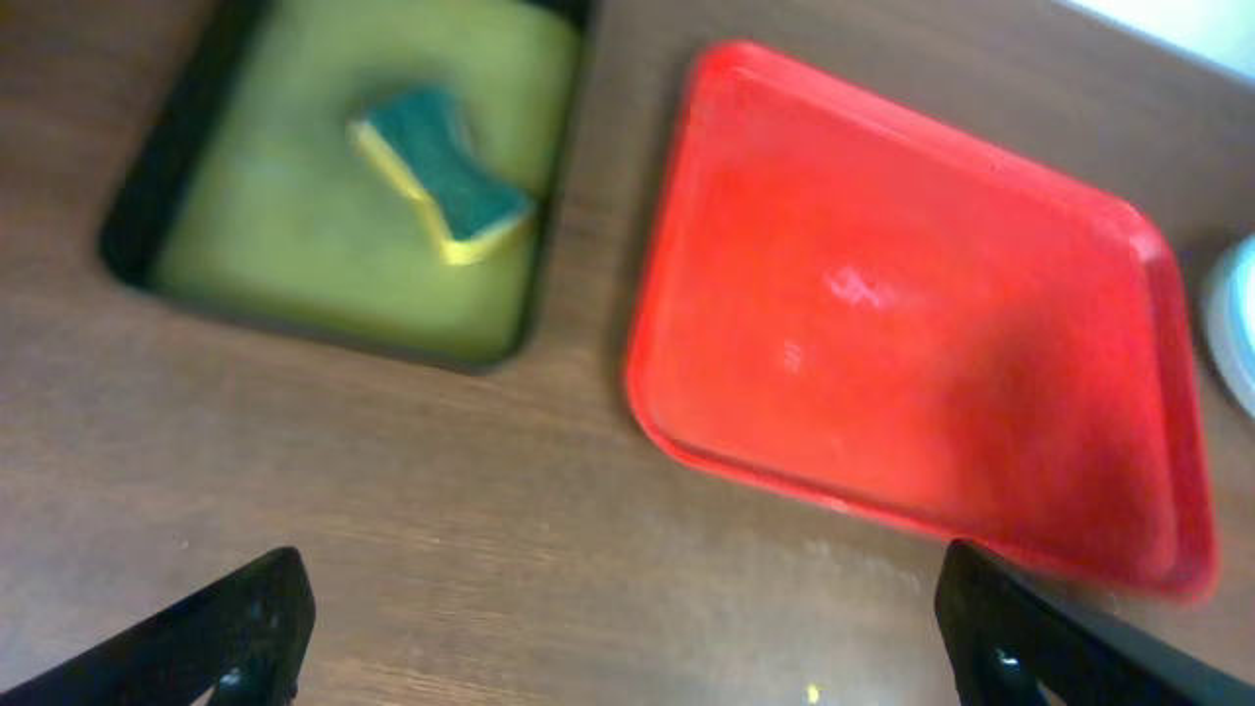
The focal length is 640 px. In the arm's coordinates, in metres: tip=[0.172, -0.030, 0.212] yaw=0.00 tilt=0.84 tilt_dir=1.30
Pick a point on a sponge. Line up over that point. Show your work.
Sponge: pixel (412, 140)
Spot straight below the gripper: (488, 581)
Error right in the image ≈ -0.060 m
Error up in the image ≈ 0.215 m
Image right, in the arm's axes = (cos(yaw), sin(yaw)) = (cos(0.00), sin(0.00)) = (1.000, 0.000)
Image up, in the arm's axes = (-sin(yaw), cos(yaw)) = (0.000, 1.000)
Move = error right × image right + error up × image up = -0.060 × (1.000, 0.000) + 0.215 × (0.000, 1.000) = (-0.060, 0.215) m
New position = tip + move = (0.172, -0.030) + (-0.060, 0.215) = (0.112, 0.185) m
Length of the move = √((-0.060)² + 0.215²) = 0.223 m
Lined up to begin with (within 0.02 m)? 0.223 ≥ 0.02, so no
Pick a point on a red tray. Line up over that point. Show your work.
Red tray: pixel (912, 361)
Spot straight below the gripper: (488, 581)
Error right in the image ≈ 0.257 m
Error up in the image ≈ 0.135 m
Image right, in the arm's axes = (cos(yaw), sin(yaw)) = (cos(0.00), sin(0.00)) = (1.000, 0.000)
Image up, in the arm's axes = (-sin(yaw), cos(yaw)) = (0.000, 1.000)
Move = error right × image right + error up × image up = 0.257 × (1.000, 0.000) + 0.135 × (0.000, 1.000) = (0.257, 0.135) m
New position = tip + move = (0.172, -0.030) + (0.257, 0.135) = (0.429, 0.105) m
Length of the move = √(0.257² + 0.135²) = 0.290 m
Lined up to begin with (within 0.02 m)? 0.290 ≥ 0.02, so no
